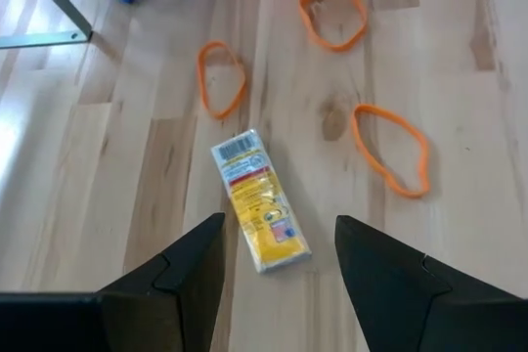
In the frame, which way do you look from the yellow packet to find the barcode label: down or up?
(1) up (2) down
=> 1
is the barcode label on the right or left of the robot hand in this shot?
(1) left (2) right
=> 1
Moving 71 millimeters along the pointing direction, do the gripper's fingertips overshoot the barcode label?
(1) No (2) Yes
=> 1
